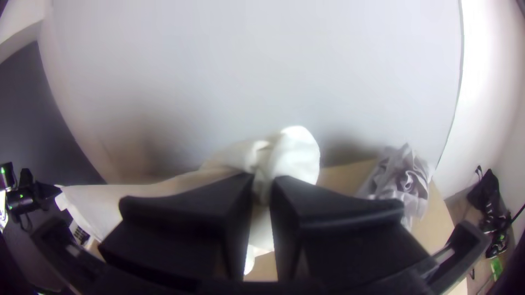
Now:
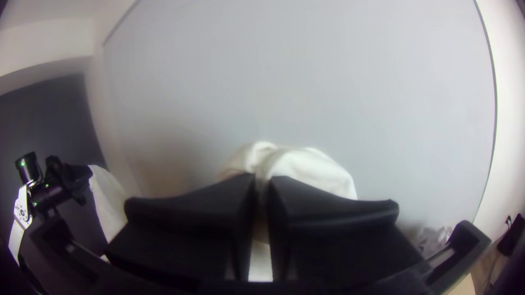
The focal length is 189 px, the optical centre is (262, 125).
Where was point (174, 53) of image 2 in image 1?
out of view
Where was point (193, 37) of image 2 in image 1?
out of view
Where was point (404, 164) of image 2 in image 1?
[354, 71]
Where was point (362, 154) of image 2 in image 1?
[303, 55]
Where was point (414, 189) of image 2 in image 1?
[369, 103]
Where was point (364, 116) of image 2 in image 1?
[302, 14]
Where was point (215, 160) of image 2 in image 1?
[154, 80]
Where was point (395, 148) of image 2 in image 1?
[341, 52]
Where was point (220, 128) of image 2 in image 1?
[156, 44]
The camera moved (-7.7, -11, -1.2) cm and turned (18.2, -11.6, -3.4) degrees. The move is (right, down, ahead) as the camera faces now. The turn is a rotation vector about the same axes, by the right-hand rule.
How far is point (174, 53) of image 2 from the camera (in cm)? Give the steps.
Match in image 1: out of view, so can't triangulate
Depth by eye: about 61.2 cm
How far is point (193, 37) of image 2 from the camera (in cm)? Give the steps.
Match in image 1: out of view, so can't triangulate
Depth by eye: about 56.8 cm
